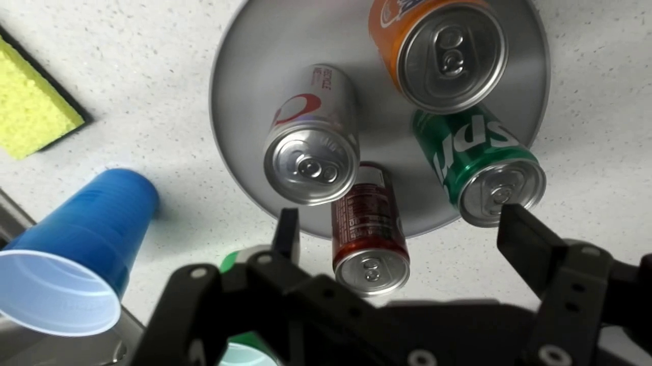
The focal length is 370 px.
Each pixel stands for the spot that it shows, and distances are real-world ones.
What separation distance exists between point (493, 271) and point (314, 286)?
39.3 centimetres

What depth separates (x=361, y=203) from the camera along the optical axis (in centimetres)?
28.8

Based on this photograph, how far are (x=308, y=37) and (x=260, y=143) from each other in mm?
99

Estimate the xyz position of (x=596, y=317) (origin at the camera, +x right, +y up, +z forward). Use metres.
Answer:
(0.060, -0.030, 0.084)

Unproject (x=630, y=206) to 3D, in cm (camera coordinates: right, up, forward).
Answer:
(30.2, -2.3, 37.4)

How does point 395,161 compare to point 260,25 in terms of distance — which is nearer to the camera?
point 260,25

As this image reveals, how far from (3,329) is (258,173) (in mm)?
435

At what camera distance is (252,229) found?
388 mm

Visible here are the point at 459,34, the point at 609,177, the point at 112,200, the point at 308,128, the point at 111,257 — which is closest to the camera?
the point at 459,34

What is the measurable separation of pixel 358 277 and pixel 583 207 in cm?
26.1

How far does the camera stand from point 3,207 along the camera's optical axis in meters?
0.366

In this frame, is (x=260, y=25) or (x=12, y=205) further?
(x=12, y=205)

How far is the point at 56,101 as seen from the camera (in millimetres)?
285

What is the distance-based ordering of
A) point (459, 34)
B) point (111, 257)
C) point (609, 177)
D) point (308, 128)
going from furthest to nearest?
point (609, 177) → point (111, 257) → point (308, 128) → point (459, 34)

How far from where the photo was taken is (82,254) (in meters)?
0.247

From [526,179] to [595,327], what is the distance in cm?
15.4

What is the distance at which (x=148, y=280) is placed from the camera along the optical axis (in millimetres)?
434

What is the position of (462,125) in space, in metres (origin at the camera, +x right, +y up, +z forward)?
(0.087, 0.038, 0.242)

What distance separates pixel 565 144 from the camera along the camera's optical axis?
1.088ft

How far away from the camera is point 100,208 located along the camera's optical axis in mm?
288

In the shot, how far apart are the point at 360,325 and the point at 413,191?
0.288 m

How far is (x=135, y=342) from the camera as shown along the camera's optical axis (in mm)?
510

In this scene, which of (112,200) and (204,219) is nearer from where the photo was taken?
(112,200)
